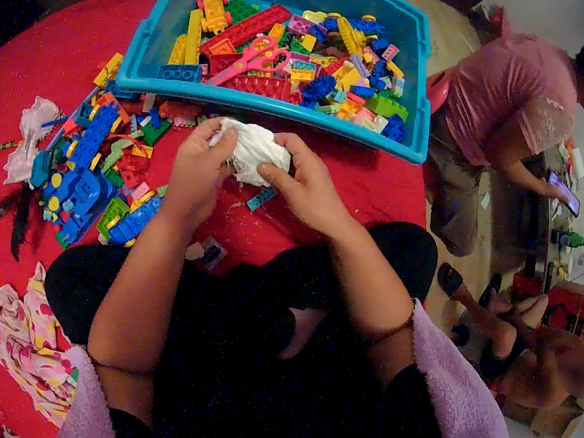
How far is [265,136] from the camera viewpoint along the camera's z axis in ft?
0.83

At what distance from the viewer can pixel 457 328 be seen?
1.26 meters

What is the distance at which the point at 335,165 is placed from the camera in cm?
45.6

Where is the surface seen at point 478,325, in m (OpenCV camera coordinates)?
(1.162, 0.616, 1.193)

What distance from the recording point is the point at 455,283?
4.091 ft

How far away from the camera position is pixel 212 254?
41.1cm

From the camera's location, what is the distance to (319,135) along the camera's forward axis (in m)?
0.46

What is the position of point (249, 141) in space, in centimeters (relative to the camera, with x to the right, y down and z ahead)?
(-4.2, -7.8, 25.3)

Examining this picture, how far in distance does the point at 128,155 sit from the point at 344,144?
0.37m

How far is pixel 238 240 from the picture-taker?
41.9cm

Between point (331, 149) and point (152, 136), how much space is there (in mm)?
304

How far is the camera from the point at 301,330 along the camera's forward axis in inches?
15.58

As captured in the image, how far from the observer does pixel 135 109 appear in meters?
0.33

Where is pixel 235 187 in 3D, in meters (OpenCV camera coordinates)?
(-0.089, -0.049, 0.403)
